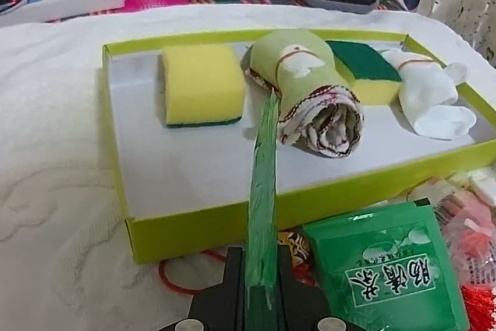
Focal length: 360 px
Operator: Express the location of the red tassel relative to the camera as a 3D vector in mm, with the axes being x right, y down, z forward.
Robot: (124, 77, 157)
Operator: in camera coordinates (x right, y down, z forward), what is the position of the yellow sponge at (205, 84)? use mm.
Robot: (-29, -47, 208)
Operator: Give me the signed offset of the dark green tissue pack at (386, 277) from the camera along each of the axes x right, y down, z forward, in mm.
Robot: (60, 52, 149)
